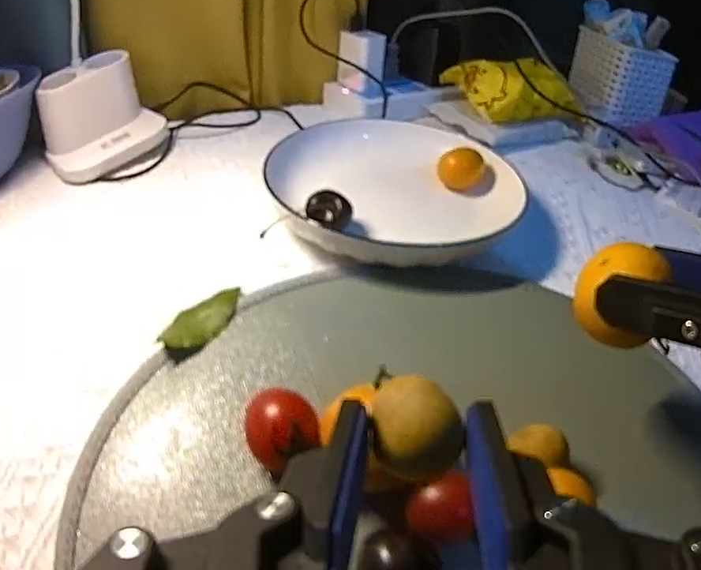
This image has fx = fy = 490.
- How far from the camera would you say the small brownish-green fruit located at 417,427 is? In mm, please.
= 112
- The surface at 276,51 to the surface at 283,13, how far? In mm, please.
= 41
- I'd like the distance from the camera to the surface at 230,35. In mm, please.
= 401
